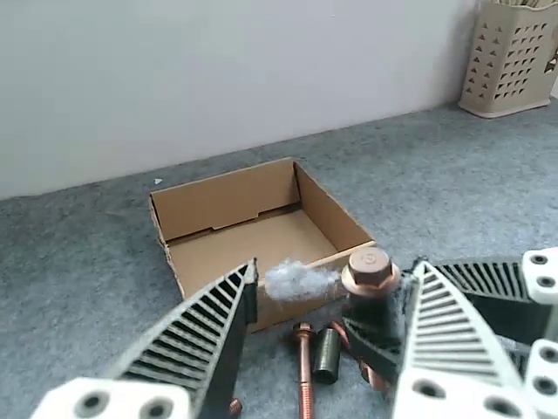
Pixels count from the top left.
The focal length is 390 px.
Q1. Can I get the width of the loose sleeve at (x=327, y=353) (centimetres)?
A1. about 1.7 cm

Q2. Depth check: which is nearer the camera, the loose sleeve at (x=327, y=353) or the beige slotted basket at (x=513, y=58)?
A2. the loose sleeve

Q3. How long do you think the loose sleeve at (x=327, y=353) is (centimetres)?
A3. about 3.7 cm

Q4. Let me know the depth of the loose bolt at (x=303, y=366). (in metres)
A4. about 0.277 m

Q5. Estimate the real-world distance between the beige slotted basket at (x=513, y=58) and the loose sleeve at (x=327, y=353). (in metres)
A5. about 0.521 m

